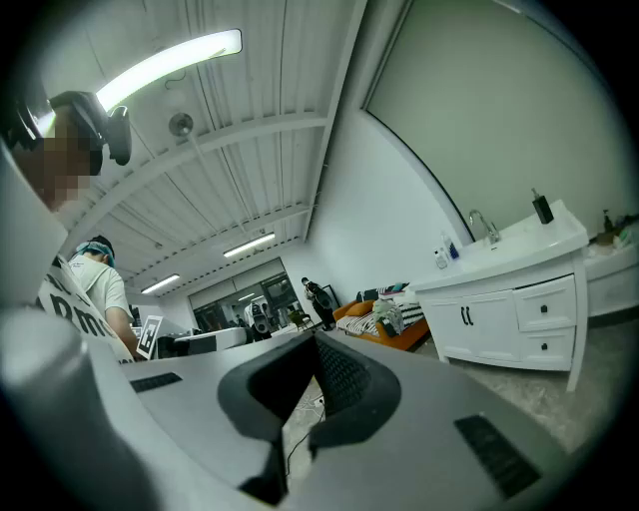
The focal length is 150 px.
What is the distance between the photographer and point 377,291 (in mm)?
2159

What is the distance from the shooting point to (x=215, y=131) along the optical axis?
42.51 inches

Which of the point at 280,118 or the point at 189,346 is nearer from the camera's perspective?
the point at 189,346

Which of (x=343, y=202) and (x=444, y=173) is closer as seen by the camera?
(x=444, y=173)

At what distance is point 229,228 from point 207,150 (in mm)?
1856

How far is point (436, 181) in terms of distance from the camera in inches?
40.58

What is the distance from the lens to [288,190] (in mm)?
2601

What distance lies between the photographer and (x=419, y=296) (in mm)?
927

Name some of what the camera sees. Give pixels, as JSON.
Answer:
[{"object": "faucet", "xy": [491, 236]}]

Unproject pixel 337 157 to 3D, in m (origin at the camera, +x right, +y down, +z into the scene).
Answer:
(0.287, -1.389, 1.888)

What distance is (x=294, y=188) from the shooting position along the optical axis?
2.63 metres

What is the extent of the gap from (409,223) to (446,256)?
48.2 cm

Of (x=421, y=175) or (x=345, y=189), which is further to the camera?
(x=345, y=189)

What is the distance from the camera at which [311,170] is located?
2358 mm

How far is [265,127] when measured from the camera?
1.20 m

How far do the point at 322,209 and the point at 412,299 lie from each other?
2.35m

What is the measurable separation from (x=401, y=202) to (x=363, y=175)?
1.974ft

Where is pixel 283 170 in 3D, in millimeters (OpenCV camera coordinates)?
(-529, -1314, 2098)
